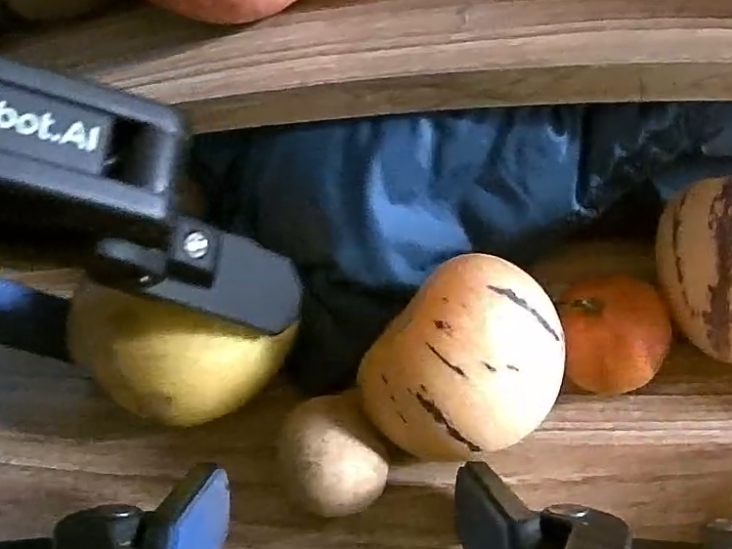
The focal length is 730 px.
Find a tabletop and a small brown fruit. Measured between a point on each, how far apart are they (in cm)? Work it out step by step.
Tabletop: at (658, 488), depth ~ 15.4 cm
Small brown fruit: at (331, 458), depth ~ 16.2 cm
Difference across the image ~ 7.5 cm
Depth difference = 16.2 - 15.4 = 0.8 cm
Straight-line distance = sqrt(difference across the image**2 + depth difference**2) = sqrt(7.5**2 + 0.8**2) = 7.5 cm
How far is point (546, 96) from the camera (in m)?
0.16
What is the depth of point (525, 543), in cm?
9.8
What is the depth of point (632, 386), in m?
0.16
